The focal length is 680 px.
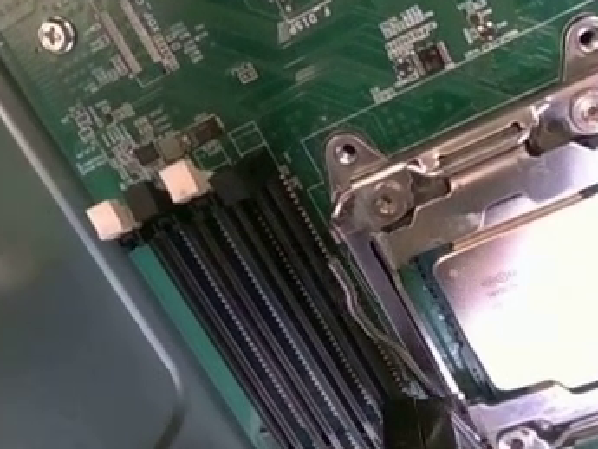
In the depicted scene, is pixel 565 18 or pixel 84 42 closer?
pixel 565 18

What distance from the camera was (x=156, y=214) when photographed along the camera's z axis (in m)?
0.148

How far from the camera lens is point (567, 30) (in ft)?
0.428

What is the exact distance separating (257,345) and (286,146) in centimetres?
5.3

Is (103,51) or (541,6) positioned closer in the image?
(541,6)

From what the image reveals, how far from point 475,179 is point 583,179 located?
0.022 m

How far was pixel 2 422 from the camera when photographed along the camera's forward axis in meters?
0.130

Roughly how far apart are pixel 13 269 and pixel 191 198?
3.9cm

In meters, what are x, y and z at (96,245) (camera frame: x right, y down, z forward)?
(-0.049, 0.005, 0.170)

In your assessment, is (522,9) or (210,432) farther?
(210,432)

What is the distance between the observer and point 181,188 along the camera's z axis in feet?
0.472

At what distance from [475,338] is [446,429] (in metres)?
0.030

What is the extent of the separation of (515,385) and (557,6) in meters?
0.085

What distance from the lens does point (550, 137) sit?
137 mm

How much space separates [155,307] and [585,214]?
0.348 feet

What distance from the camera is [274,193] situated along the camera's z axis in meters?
0.155

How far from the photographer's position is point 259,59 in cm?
14.9

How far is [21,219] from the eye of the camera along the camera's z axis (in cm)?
15.4

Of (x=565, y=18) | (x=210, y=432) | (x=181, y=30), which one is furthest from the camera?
(x=210, y=432)

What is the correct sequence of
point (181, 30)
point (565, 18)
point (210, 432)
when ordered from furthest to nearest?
1. point (210, 432)
2. point (181, 30)
3. point (565, 18)

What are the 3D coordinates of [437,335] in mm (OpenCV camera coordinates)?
(33, 26, 161)

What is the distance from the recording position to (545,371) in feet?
0.502

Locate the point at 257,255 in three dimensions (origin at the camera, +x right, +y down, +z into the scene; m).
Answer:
(-0.010, 0.007, 0.164)
